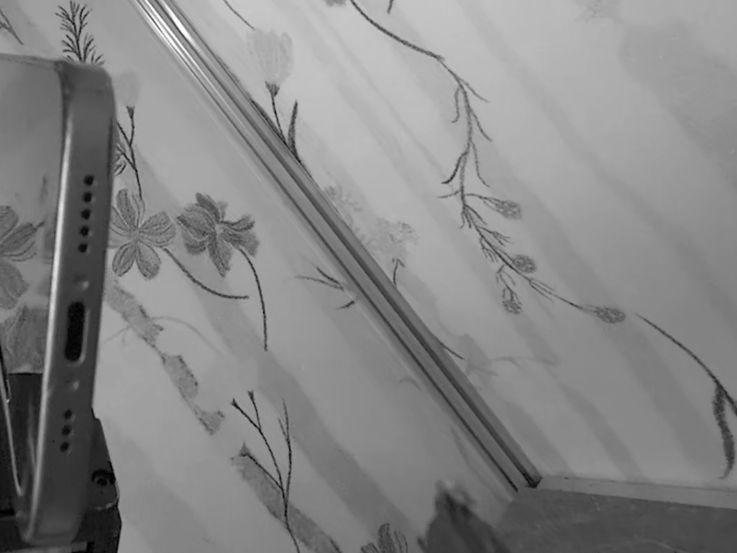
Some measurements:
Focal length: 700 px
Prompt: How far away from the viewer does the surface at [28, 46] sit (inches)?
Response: 29.4

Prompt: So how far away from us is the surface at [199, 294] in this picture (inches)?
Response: 33.0

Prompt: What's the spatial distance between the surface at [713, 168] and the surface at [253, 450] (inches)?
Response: 20.3

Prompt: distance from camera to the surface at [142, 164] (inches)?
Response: 32.1

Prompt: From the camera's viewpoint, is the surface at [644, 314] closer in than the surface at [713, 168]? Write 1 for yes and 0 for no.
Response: 0

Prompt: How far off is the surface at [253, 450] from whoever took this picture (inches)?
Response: 33.4

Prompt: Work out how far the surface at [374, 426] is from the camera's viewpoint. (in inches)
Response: 36.9

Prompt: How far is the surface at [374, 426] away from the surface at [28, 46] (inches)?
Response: 23.8

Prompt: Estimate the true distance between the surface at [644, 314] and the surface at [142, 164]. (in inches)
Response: 20.7

